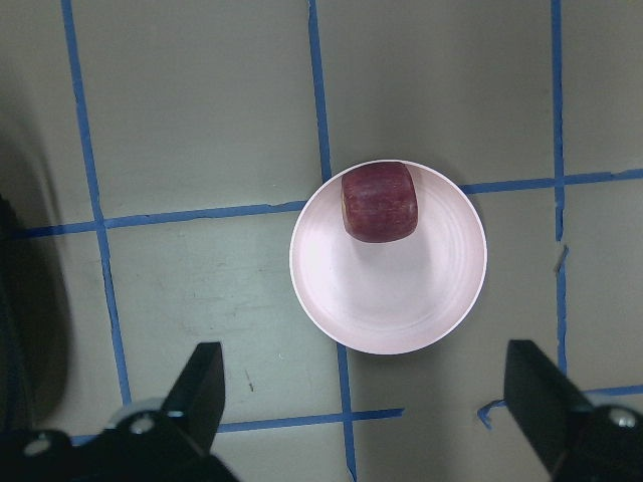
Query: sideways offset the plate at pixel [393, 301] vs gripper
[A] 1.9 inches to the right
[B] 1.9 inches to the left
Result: [A]
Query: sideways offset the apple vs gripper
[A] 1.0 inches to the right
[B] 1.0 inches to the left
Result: [A]
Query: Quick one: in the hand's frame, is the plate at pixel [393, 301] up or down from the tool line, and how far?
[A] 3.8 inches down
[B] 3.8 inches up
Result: [A]
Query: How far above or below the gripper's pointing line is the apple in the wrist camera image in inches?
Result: 0.7 inches up
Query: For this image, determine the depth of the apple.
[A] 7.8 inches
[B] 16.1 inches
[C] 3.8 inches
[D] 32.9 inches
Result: [B]
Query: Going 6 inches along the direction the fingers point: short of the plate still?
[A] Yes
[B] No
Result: [A]
